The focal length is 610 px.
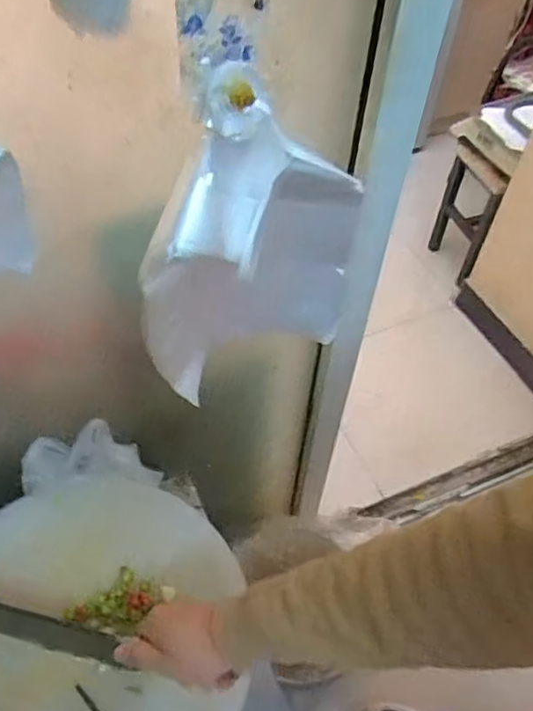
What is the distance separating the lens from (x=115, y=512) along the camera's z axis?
0.768 metres

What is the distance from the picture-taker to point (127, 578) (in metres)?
0.682

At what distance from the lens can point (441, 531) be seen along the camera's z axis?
1.462 feet

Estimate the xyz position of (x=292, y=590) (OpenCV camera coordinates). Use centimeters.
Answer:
(1.9, 19.3, 49.2)

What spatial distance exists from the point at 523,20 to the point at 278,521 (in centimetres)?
223.8

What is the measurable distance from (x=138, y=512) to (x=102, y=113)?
48.9 centimetres

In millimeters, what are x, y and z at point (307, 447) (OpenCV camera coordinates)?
(71, 174, 1128)

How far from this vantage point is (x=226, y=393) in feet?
3.130

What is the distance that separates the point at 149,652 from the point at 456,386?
1538 mm

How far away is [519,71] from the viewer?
2.136 metres

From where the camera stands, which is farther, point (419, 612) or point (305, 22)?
point (305, 22)

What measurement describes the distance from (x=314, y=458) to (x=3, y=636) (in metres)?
0.641

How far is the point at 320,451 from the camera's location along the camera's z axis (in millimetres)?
1135

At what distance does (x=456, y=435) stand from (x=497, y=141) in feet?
2.750

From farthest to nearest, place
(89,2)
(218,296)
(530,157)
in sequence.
1. (530,157)
2. (218,296)
3. (89,2)

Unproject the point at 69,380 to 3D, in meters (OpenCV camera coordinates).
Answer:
(-0.247, 0.035, 0.746)

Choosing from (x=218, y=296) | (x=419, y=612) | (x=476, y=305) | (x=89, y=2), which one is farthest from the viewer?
(x=476, y=305)

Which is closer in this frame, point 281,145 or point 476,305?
point 281,145

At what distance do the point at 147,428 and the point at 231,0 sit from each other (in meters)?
0.702

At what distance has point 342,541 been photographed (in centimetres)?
124.5

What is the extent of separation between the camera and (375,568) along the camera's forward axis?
0.459 meters

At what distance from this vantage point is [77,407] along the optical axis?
2.601ft

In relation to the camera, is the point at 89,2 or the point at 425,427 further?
the point at 425,427
